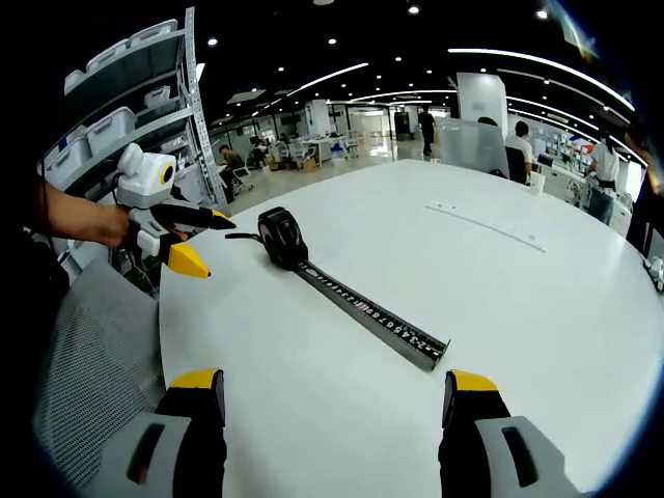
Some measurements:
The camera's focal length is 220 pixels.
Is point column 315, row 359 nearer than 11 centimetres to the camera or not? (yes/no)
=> no
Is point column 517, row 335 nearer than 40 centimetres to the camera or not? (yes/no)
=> yes
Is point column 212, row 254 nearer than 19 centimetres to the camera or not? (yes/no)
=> no
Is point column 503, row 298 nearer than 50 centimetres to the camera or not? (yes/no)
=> yes
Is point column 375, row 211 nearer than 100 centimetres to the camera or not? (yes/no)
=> yes
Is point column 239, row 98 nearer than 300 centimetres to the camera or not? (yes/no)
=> no
